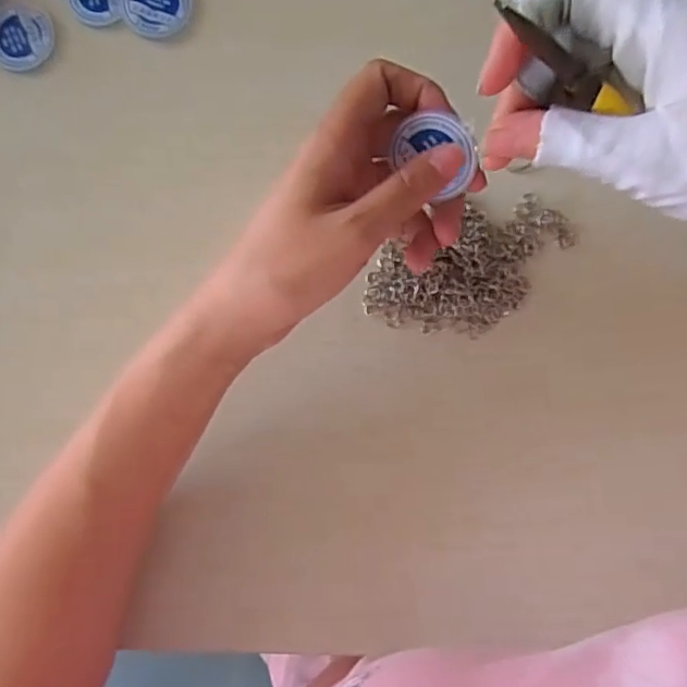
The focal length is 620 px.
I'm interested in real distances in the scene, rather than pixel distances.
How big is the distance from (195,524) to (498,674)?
158mm

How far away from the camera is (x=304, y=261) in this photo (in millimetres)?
230

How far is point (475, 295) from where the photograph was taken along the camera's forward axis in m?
0.314

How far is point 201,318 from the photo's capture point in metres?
0.238

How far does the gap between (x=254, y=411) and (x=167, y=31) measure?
210mm

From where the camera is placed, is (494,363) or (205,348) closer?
(205,348)

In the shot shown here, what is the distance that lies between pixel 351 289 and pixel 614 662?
19.8cm

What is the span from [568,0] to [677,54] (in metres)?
0.039

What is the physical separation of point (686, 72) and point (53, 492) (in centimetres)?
27.7

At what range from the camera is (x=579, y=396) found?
332mm

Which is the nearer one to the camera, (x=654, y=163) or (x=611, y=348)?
(x=654, y=163)

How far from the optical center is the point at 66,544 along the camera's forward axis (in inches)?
9.90

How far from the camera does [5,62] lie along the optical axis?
1.091 ft

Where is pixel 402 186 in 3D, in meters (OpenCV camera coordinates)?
(0.023, -0.061, 0.240)

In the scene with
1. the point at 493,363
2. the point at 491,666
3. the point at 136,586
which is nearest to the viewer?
the point at 491,666

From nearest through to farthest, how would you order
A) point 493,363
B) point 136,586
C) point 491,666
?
point 491,666 → point 136,586 → point 493,363

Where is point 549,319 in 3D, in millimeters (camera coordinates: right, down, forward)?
(107, -12, 321)

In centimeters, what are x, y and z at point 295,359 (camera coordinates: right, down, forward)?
(-2.5, 0.9, 31.7)

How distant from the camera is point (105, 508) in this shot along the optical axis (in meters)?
0.255

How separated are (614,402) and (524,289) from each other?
80 mm

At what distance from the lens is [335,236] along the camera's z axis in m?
0.230

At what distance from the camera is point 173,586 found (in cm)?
30.6

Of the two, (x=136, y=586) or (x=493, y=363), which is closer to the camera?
(x=136, y=586)
